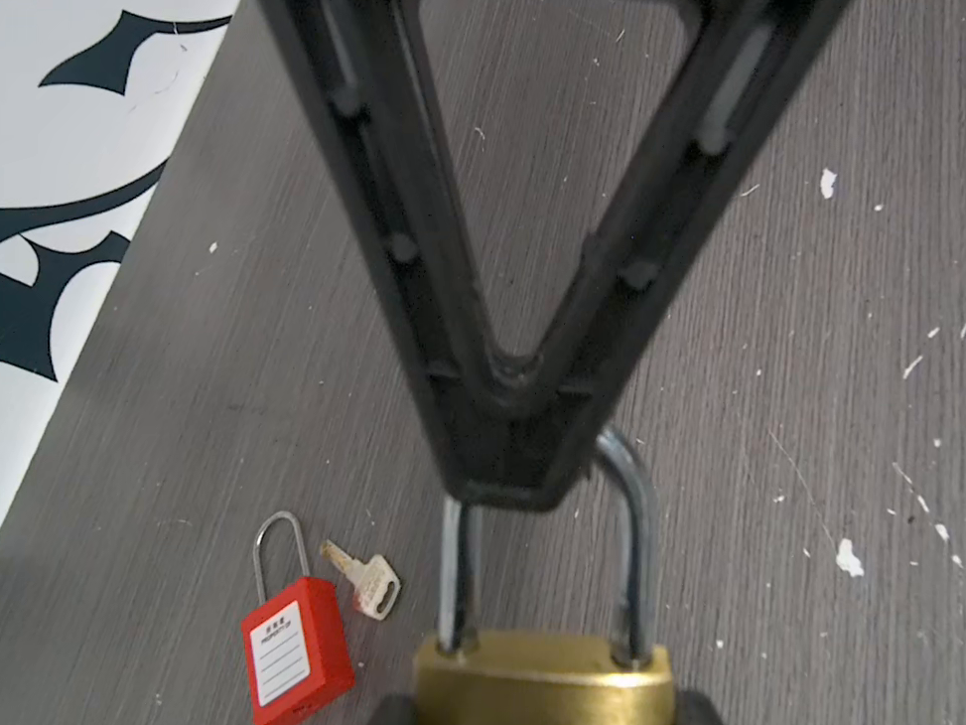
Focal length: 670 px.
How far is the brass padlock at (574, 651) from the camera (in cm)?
9.3
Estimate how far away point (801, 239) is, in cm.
26.6
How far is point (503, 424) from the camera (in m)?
0.081
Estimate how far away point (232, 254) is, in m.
0.446
